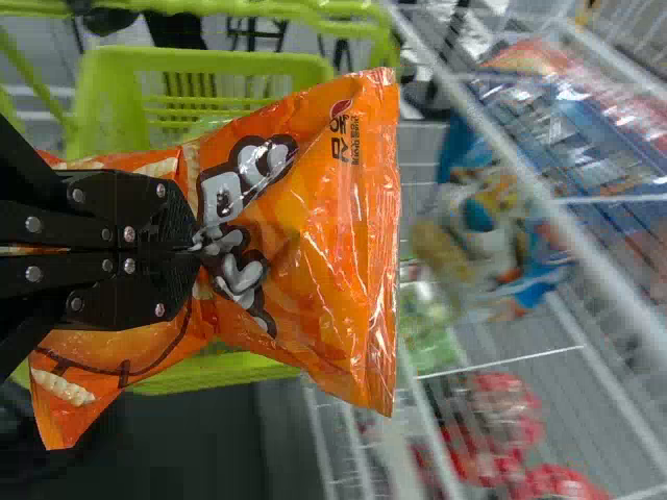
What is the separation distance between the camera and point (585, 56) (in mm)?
484

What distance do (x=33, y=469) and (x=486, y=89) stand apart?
2.600 feet

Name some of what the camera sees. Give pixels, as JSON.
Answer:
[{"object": "orange bag", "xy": [334, 229]}]

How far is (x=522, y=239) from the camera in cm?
44.2

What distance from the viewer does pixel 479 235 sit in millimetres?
483

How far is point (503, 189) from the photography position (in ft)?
1.513

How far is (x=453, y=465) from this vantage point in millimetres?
596

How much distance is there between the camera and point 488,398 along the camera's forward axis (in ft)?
1.716

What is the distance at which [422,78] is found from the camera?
2.493 meters

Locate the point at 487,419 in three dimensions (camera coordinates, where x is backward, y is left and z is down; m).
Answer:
(-0.513, -0.187, 0.216)

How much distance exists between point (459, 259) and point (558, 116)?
0.192 meters

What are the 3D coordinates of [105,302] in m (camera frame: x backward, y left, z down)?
(-0.124, 0.070, 0.017)

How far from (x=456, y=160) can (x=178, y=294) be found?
17.33 inches

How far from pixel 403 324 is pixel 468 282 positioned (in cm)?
28.7

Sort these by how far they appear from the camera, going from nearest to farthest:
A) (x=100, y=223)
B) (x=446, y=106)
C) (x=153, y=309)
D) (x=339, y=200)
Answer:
(x=100, y=223)
(x=153, y=309)
(x=339, y=200)
(x=446, y=106)

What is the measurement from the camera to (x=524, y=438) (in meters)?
0.501

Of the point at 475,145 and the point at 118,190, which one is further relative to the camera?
the point at 475,145

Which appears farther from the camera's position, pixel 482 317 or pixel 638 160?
pixel 482 317
